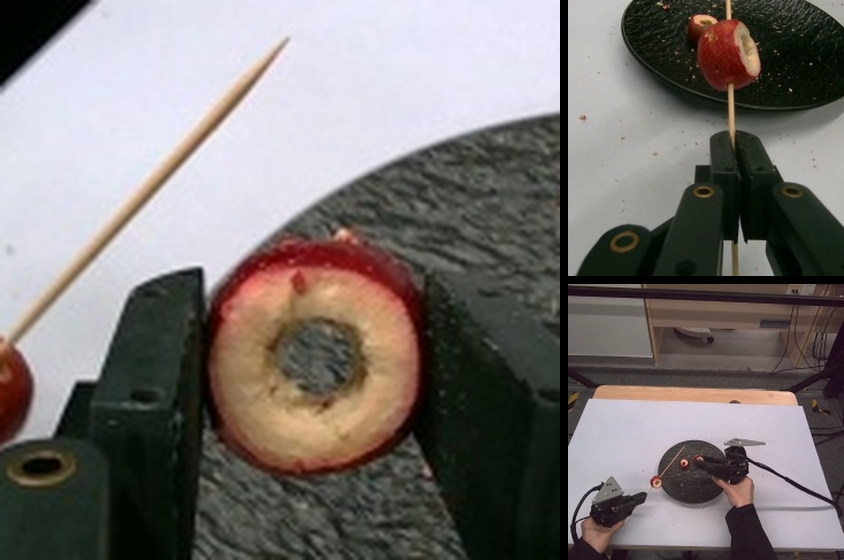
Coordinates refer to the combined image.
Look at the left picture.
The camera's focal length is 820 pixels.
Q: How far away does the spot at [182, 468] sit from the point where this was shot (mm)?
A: 80 mm.
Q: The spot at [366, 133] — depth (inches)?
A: 11.7 in.
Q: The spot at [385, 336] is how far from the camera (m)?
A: 0.105 m.
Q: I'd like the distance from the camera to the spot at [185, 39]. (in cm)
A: 41.8 cm.
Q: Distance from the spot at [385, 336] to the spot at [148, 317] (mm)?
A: 31 mm.
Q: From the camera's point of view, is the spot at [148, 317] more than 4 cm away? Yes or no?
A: Yes.
